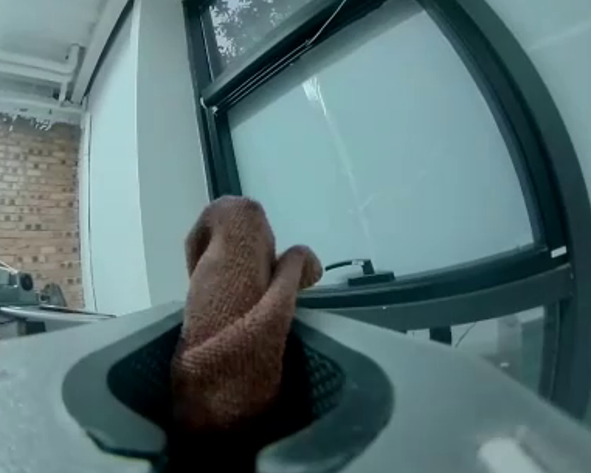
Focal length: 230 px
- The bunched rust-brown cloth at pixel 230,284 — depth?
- 84 mm
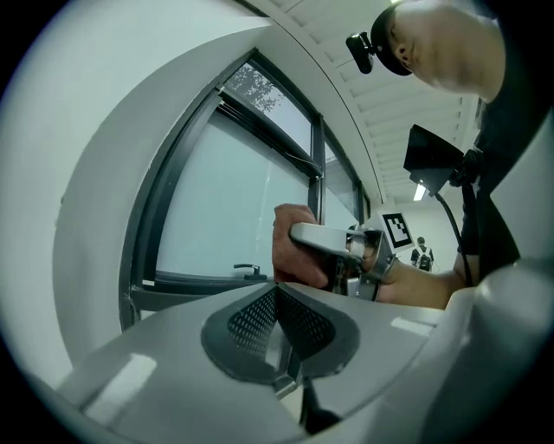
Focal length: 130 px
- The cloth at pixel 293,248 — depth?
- 170 mm
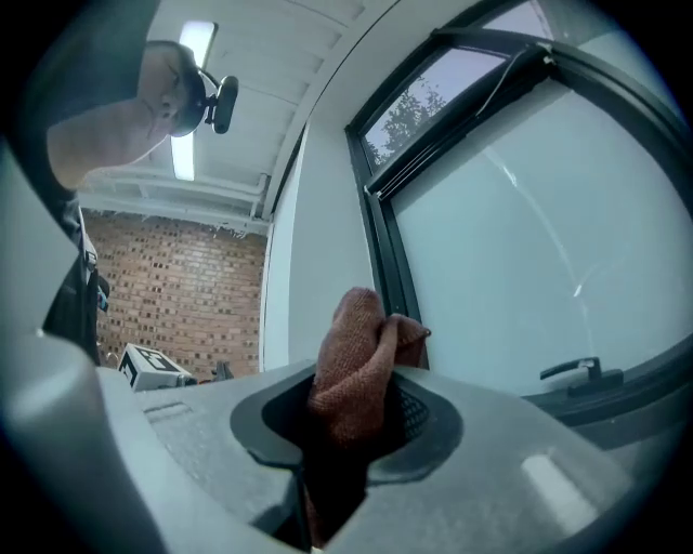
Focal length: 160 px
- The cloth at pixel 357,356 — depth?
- 79 mm
